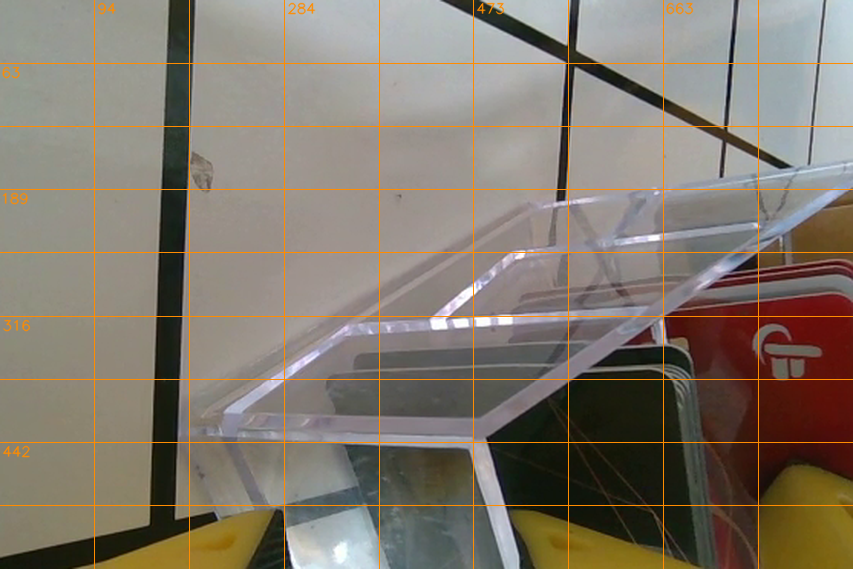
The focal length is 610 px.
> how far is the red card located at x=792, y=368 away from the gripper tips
6.9 centimetres in a straight line.
